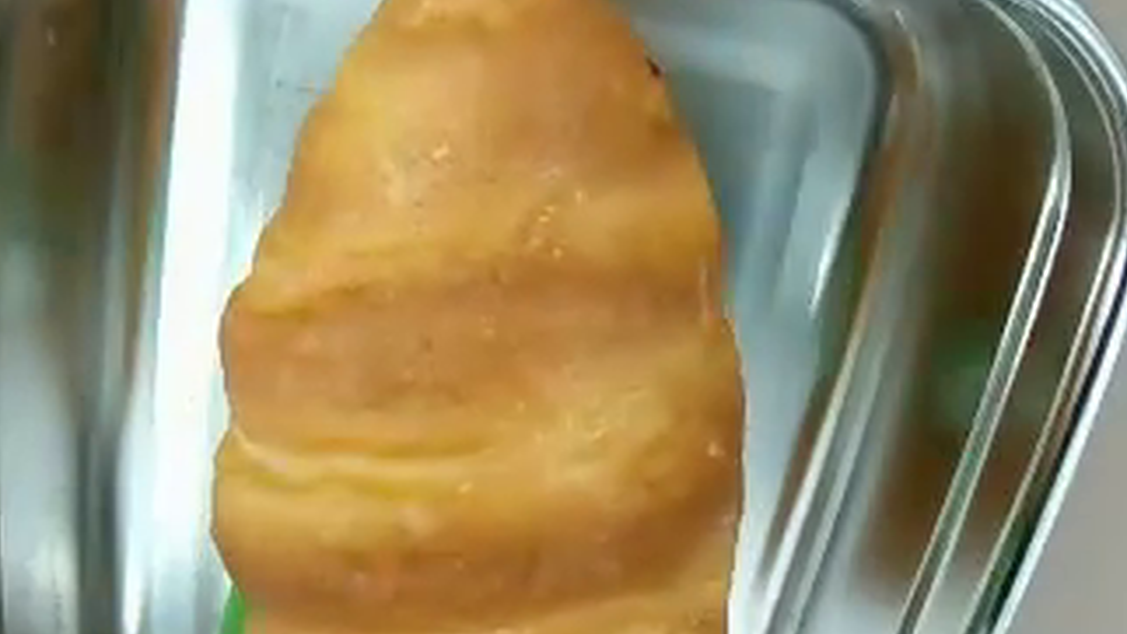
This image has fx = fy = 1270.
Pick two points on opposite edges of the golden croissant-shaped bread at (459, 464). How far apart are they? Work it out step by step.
Real size ≈ 4.3 cm
Opposite edges: (219, 460), (737, 469)
Apparent size = √((737 − 219)² + (469 − 460)²) = 518 px
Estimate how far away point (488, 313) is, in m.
0.10
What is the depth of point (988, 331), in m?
0.15
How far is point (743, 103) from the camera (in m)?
0.17
